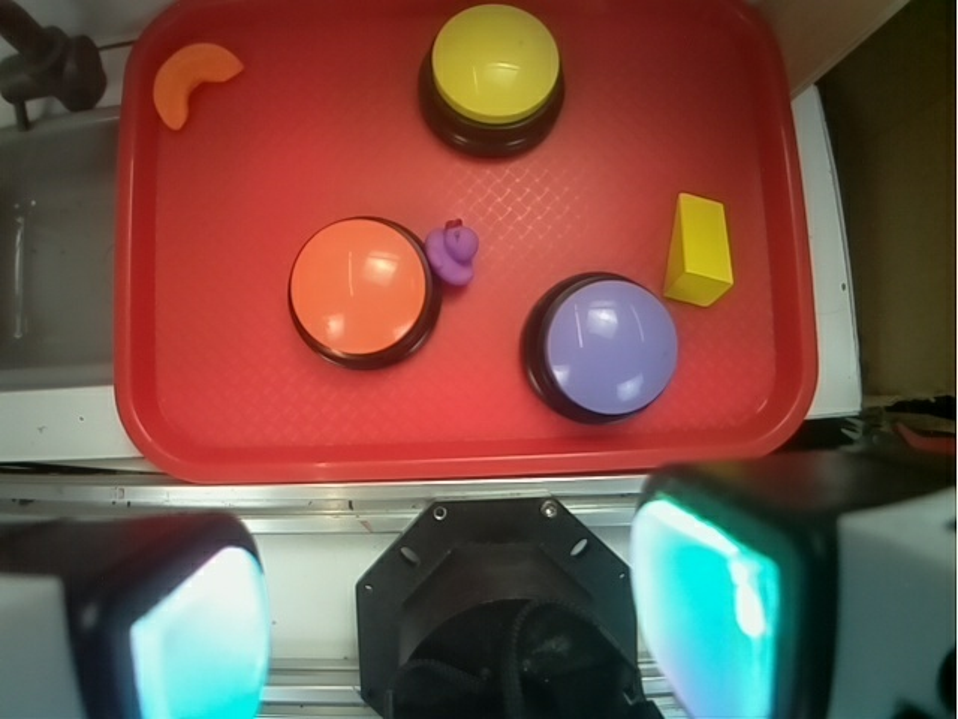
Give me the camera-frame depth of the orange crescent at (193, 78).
It's 0.281 m away.

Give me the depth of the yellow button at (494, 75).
It's 0.263 m away.

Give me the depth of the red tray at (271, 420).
It's 0.283 m away.

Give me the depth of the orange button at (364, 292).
It's 0.255 m away.

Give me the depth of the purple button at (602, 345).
It's 0.258 m away.

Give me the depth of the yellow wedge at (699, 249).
It's 0.280 m away.

